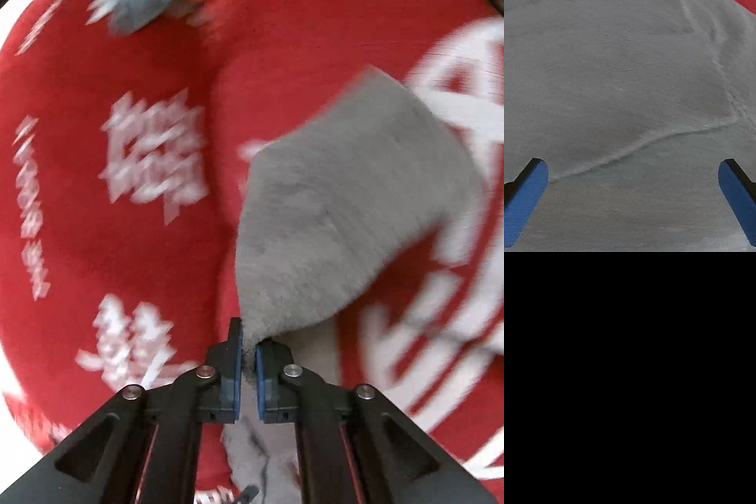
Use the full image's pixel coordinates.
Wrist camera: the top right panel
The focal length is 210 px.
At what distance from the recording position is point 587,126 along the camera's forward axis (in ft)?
0.490

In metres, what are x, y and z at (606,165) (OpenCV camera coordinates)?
(-0.017, 0.028, 0.147)

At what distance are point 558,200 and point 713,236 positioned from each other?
122 mm

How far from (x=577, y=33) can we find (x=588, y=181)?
0.114 meters

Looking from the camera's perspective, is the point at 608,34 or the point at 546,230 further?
the point at 608,34

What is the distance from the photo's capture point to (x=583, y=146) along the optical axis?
147mm

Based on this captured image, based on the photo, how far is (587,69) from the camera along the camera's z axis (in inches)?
6.08

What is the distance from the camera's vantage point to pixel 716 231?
0.149 metres

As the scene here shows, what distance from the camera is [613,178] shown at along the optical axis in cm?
14.6

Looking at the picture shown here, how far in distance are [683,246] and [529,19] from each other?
0.742 feet

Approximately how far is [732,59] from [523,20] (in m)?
0.195

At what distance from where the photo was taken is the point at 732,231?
0.492 ft

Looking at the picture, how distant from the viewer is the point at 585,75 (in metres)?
0.154

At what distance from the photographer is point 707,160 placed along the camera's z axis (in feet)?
0.518

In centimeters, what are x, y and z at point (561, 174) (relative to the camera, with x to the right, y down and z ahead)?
(-4.8, 3.5, 14.2)

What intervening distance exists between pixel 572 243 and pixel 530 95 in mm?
113

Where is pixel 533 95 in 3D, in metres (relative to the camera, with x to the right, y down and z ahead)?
(-0.072, -0.021, 0.147)

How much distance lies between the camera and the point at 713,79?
0.171m

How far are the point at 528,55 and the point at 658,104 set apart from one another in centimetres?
11.1

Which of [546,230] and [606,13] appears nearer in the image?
[546,230]

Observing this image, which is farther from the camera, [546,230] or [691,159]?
[691,159]
